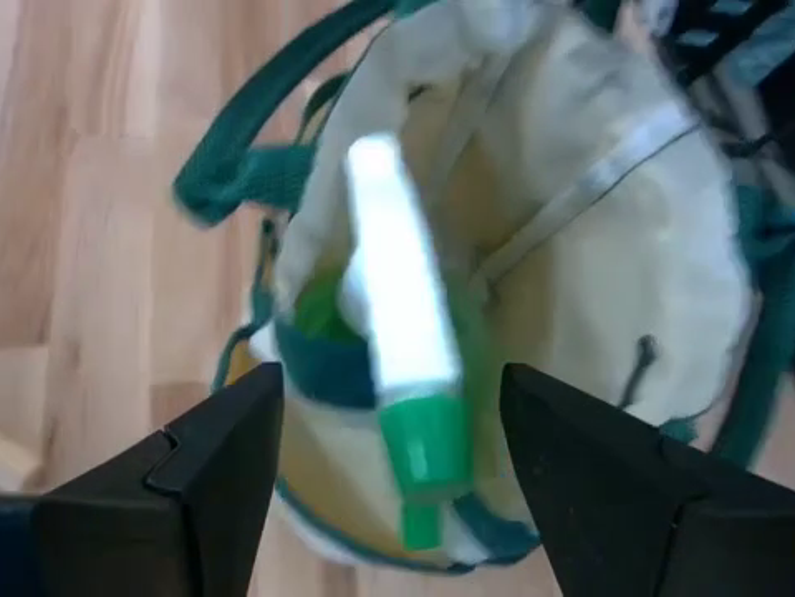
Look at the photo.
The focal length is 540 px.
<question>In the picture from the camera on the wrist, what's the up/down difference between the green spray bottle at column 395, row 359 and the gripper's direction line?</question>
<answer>1.2 cm up</answer>
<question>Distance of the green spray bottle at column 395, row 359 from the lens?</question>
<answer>~9.9 cm</answer>
